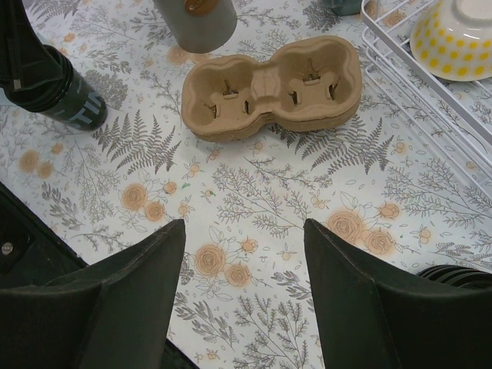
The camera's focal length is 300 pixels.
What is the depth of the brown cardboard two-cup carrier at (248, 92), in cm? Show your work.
True span ≈ 21.2 cm
Edges: (182, 101), (361, 77)
Apparent span = √((361 - 182)² + (101 - 77)²) = 181 px
Distance from the camera = focal length · true span / apparent span = 300 · 21.2 / 181 = 35.1 cm
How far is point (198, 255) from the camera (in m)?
0.39
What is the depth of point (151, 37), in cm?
50.6
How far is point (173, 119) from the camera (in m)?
0.45
